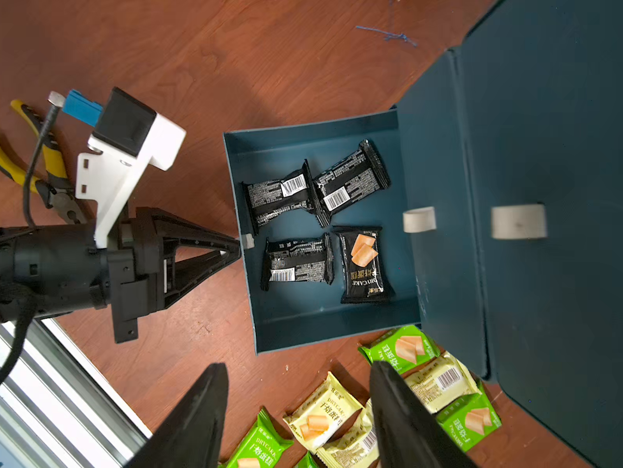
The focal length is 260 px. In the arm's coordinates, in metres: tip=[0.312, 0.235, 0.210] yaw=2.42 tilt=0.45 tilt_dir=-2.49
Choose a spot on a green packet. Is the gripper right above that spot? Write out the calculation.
Green packet: at (467, 420)
Going straight down, the gripper lands at: (288, 277)
Error right in the image ≈ 0.200 m
Error up in the image ≈ -0.149 m
Image right, in the arm's axes = (cos(yaw), sin(yaw)) = (cos(2.42), sin(2.42)) = (-0.751, 0.661)
Image up, in the arm's axes = (-sin(yaw), cos(yaw)) = (-0.661, -0.751)
Move = error right * image right + error up * image up = 0.200 * (-0.751, 0.661) + (-0.149) * (-0.661, -0.751) = (-0.052, 0.244) m
New position = tip + move = (0.312, 0.235) + (-0.052, 0.244) = (0.260, 0.479) m
Length of the move = sqrt((-0.052)^2 + 0.244^2) = 0.249 m
Lined up (within 0.02 m)? 0.249 >= 0.02, so no
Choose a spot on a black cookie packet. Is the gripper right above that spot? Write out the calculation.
Black cookie packet: at (358, 176)
Going straight down, the gripper lands at: (288, 277)
Error right in the image ≈ 0.077 m
Error up in the image ≈ 0.104 m
Image right, in the arm's axes = (cos(yaw), sin(yaw)) = (cos(2.42), sin(2.42)) = (-0.751, 0.661)
Image up, in the arm's axes = (-sin(yaw), cos(yaw)) = (-0.661, -0.751)
Move = error right * image right + error up * image up = 0.077 * (-0.751, 0.661) + 0.104 * (-0.661, -0.751) = (-0.127, -0.027) m
New position = tip + move = (0.312, 0.235) + (-0.127, -0.027) = (0.185, 0.208) m
Length of the move = sqrt((-0.127)^2 + (-0.027)^2) = 0.130 m
Lined up (within 0.02 m)? 0.130 >= 0.02, so no
